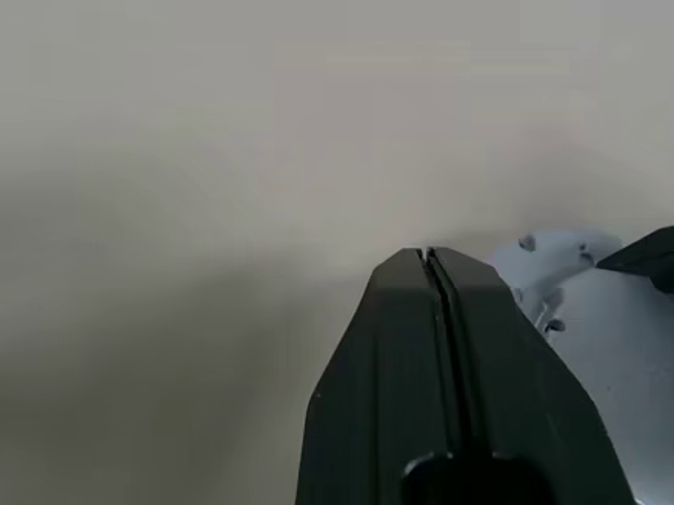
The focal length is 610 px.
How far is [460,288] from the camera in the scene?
0.075 meters

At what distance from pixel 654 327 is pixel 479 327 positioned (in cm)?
8.5

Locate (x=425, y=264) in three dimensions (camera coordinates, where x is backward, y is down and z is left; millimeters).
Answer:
(-94, 2, -14)

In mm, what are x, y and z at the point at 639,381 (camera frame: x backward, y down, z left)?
(-121, 26, -62)

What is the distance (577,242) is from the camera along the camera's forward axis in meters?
0.146

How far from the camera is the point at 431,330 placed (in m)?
0.070

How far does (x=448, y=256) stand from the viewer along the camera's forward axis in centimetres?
9.5

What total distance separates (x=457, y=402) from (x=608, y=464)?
16 mm

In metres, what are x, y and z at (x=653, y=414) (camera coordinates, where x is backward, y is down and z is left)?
(-0.117, 0.032, -0.063)

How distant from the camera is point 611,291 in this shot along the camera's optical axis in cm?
13.5

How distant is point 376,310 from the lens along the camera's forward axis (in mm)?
74

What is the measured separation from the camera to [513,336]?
6.8cm

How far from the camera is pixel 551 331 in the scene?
0.404 feet

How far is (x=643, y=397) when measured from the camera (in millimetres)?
119
